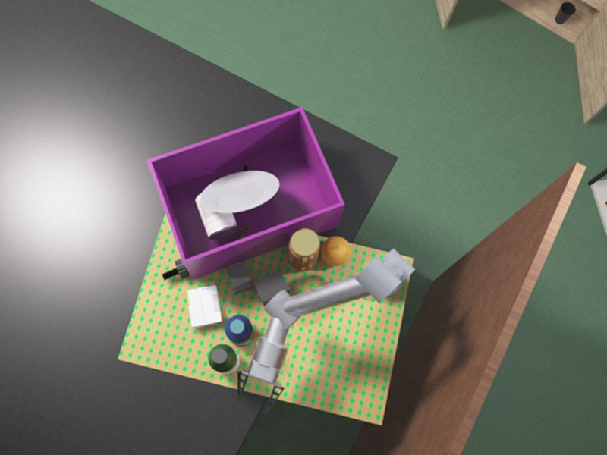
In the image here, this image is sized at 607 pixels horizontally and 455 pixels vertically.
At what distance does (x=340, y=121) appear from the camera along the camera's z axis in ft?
8.351

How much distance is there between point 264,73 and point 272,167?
3.931ft

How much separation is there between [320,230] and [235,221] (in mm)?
211

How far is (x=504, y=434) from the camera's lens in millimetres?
2197

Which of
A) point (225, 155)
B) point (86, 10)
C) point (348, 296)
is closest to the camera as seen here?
point (348, 296)

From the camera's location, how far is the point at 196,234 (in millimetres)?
1467

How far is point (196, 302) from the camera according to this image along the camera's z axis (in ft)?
4.575

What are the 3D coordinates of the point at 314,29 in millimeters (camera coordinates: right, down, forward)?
(50, -900, 2674)

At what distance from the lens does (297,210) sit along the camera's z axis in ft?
4.902

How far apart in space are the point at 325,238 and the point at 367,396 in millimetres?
393

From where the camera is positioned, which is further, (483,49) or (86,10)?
(483,49)

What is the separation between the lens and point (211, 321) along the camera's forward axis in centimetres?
138.2

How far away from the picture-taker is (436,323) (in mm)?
1792

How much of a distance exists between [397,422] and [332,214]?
2.044 ft

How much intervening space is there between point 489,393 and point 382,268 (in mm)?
1392

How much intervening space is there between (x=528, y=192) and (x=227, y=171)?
4.899ft

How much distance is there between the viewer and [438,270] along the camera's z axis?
2370mm

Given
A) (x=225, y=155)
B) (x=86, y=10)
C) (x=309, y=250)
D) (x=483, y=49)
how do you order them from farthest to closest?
(x=483, y=49) → (x=86, y=10) → (x=225, y=155) → (x=309, y=250)

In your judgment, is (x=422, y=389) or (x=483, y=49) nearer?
(x=422, y=389)

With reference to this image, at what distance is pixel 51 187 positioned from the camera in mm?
1494

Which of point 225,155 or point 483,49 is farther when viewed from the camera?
point 483,49

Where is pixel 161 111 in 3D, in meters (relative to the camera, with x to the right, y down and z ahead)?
(-0.376, -0.307, 1.565)

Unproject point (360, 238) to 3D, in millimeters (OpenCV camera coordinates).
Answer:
(230, 45, 2398)
